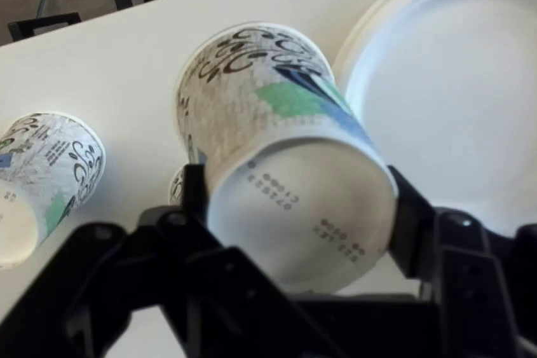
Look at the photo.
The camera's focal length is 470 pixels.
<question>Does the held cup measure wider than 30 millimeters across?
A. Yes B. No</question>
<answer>A. Yes</answer>
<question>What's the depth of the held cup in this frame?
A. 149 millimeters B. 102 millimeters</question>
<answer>A. 149 millimeters</answer>
